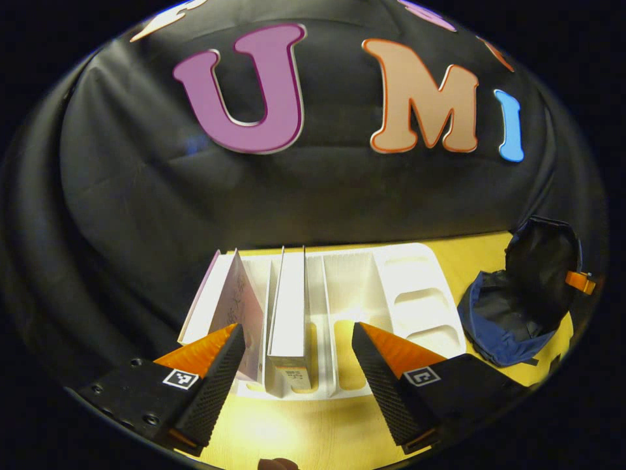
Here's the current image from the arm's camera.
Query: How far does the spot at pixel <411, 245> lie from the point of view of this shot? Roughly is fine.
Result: 33 cm
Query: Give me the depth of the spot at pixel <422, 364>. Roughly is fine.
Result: 8 cm
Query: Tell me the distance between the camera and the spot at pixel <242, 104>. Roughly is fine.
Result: 31 cm
